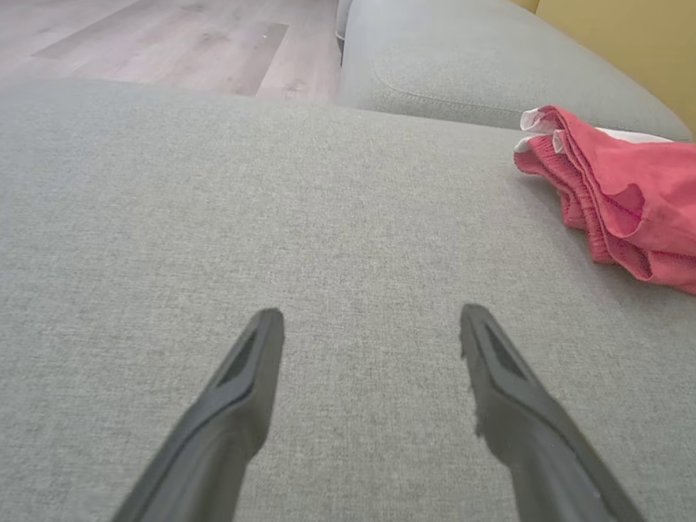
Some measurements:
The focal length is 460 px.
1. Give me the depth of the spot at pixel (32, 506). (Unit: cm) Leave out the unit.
15
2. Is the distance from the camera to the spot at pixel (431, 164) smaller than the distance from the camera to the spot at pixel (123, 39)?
yes
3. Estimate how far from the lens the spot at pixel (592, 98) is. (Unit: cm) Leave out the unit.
71
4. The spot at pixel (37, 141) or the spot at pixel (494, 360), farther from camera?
spot at pixel (37, 141)
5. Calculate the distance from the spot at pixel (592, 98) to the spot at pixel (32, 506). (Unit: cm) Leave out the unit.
82
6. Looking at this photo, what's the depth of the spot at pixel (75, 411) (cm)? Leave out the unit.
18
